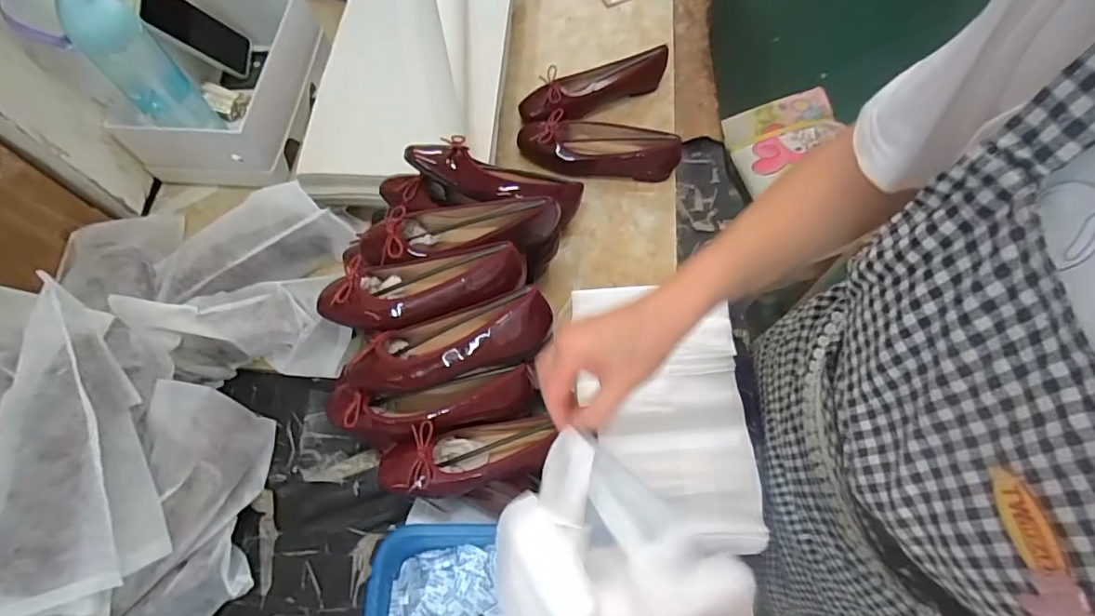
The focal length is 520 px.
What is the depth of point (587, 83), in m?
0.788
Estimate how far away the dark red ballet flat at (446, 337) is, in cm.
56.2
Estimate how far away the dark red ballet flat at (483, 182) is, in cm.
67.9
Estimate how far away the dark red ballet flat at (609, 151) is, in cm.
78.9
